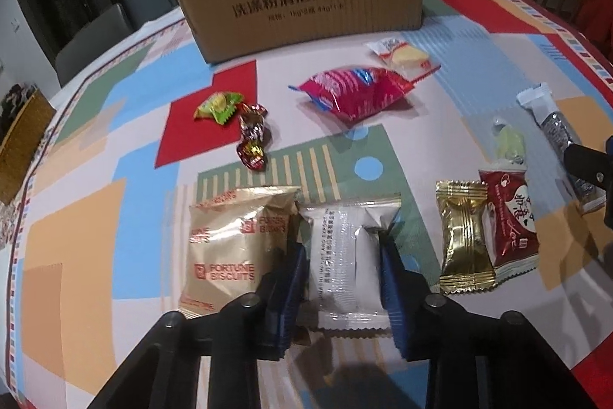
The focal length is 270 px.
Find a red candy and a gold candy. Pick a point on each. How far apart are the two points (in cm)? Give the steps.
Red candy: pixel (353, 93), depth: about 15.9 cm
Gold candy: pixel (467, 270), depth: about 11.4 cm
Gap across the image: about 11.1 cm
Depth gap = 15.9 - 11.4 = 4.5 cm
Total distance = sqrt(gap across the image^2 + depth gap^2) = sqrt(11.1^2 + 4.5^2) = 12.0 cm
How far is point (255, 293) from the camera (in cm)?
8.4
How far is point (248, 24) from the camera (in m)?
0.21
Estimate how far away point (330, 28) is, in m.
0.23
